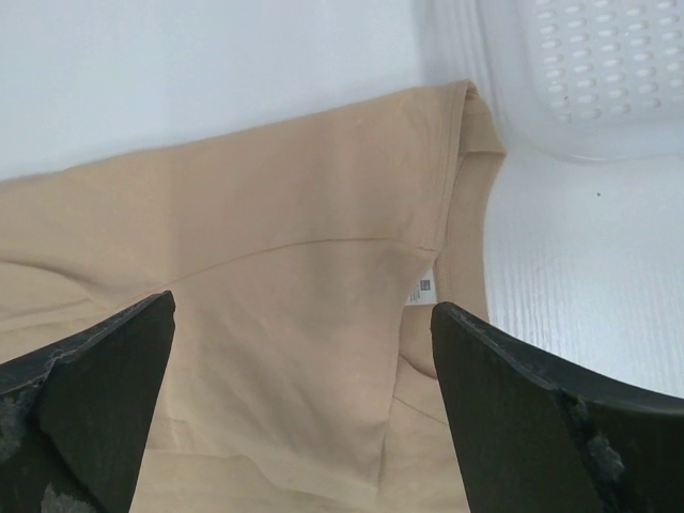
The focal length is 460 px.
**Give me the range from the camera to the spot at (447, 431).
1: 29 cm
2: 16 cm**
1

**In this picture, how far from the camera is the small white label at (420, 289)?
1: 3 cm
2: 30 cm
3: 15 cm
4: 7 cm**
2

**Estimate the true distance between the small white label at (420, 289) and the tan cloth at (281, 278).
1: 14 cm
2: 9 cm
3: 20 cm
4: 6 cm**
2

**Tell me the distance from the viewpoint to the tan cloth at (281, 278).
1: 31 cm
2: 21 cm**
1

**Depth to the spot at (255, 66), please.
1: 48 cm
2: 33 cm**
2

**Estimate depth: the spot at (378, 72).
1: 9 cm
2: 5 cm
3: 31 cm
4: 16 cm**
3

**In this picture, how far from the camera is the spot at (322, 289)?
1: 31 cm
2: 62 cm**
1

